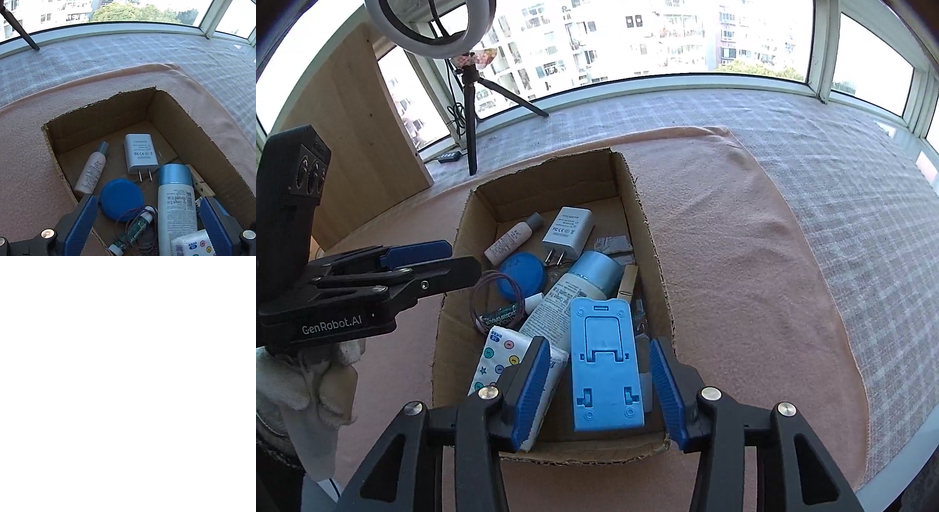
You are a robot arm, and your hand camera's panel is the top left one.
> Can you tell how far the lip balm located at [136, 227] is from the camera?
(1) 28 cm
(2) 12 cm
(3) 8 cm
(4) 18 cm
4
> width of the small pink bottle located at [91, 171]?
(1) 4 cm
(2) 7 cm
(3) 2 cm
3
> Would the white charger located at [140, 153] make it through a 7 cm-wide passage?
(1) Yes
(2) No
1
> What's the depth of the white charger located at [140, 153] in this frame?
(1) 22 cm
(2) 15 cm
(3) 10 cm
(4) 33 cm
1
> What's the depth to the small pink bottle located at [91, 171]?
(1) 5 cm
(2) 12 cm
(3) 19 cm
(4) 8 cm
3
